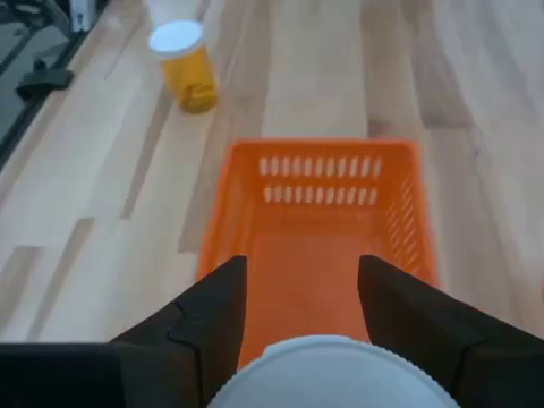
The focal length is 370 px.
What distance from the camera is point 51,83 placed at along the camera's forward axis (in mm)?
379

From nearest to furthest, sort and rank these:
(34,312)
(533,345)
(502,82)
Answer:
(533,345) < (34,312) < (502,82)

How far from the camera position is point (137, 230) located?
270 mm

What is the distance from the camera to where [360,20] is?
0.387 meters

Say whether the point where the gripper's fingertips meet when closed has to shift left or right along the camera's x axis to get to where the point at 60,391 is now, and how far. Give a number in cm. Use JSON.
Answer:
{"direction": "left", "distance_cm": 3.0}

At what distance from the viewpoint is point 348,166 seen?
0.225 meters

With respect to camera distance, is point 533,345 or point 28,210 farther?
point 28,210

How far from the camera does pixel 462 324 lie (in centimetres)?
6.4

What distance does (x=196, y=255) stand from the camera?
25.2 cm

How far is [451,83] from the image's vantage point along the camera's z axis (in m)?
0.318

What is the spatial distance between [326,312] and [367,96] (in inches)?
7.66

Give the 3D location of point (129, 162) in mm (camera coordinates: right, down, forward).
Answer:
(-121, -35, 311)

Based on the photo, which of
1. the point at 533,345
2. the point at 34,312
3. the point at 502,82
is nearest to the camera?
the point at 533,345

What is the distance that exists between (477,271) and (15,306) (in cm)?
30.4

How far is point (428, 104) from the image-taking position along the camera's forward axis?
306mm

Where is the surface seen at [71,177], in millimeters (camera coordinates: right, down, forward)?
(-169, -22, 308)

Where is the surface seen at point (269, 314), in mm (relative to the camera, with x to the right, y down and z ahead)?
(-2, 67, 222)

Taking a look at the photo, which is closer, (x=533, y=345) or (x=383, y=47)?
(x=533, y=345)

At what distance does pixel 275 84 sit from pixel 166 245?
0.182 meters

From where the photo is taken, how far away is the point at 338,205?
250 mm

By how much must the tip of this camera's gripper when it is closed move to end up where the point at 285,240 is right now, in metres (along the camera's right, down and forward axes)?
(-0.001, 0.006, 0.138)

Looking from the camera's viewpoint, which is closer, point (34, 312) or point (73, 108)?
point (34, 312)

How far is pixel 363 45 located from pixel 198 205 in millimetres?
230

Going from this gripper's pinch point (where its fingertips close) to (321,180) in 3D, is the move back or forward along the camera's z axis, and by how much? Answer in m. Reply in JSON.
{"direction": "forward", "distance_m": 0.127}

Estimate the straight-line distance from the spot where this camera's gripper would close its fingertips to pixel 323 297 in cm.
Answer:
12.3

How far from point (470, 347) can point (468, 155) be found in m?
0.251

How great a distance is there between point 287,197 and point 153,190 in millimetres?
112
